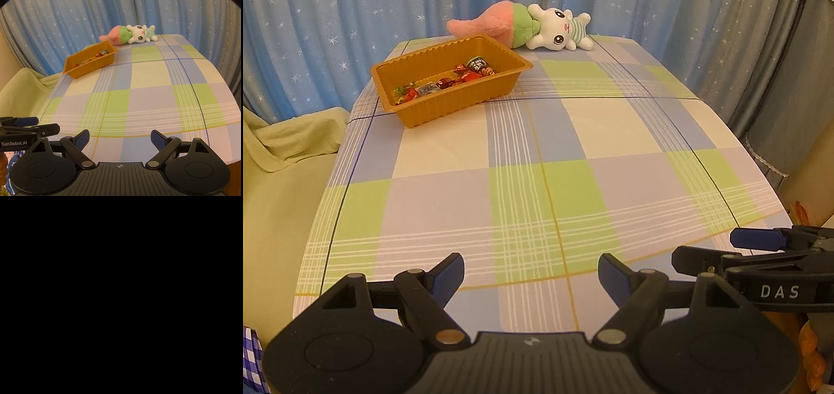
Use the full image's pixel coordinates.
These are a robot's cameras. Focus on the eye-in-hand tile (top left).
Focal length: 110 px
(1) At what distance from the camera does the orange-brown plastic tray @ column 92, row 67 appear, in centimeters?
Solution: It's roughly 50.9 centimeters from the lens.
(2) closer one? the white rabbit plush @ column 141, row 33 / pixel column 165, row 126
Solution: Pixel column 165, row 126 is the nearer one.
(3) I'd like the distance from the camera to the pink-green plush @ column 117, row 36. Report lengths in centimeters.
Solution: It's 59.7 centimeters away.
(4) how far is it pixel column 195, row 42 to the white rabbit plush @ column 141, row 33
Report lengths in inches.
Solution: It's about 24.2 inches.
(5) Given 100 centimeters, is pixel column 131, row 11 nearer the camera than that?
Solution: yes
